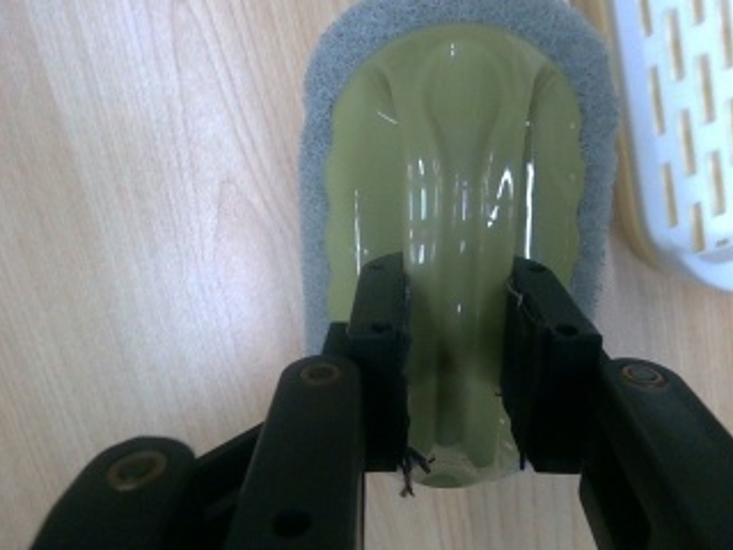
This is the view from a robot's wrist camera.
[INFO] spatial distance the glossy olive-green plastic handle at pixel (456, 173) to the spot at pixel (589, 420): 4.5 centimetres
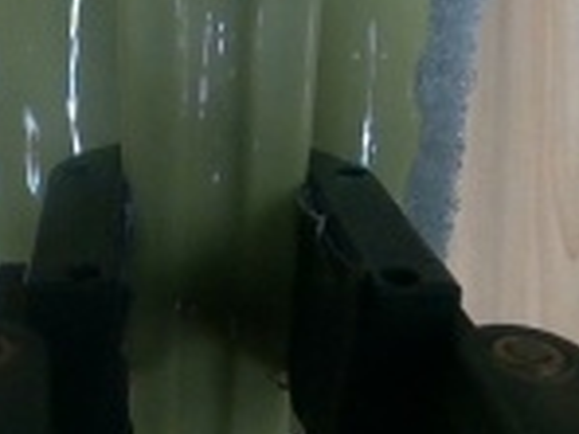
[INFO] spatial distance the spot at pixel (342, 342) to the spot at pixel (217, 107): 2.6 centimetres
